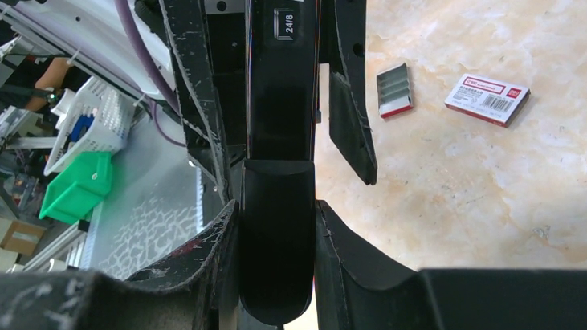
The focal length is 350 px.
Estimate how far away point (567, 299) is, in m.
0.032
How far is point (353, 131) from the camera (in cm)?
19.7
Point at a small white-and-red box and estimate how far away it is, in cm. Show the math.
Position in the image: (487, 99)
Opposite edges: (456, 86), (520, 109)
Size in the image = √((520 - 456)² + (109 - 86)²) = 68 px
Real size ≈ 6.7 cm
Depth = focal length × real size / size in the image = 350 × 6.7 / 68 = 34.5 cm
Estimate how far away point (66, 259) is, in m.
0.836
